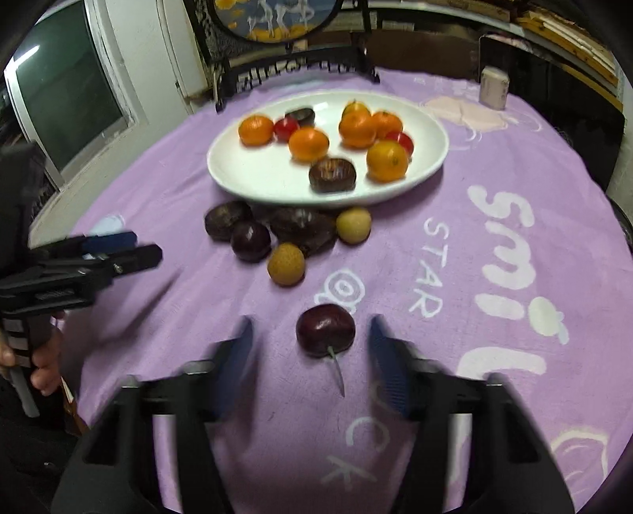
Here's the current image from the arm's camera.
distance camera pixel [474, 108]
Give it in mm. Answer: 311 mm
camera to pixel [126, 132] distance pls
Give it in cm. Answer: 87.7 cm
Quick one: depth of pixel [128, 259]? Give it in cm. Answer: 12.6 cm
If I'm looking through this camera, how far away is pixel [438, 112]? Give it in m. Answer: 0.303 m
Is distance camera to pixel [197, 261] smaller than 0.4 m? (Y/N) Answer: Y
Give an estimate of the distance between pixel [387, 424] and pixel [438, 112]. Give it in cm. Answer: 41.4 cm
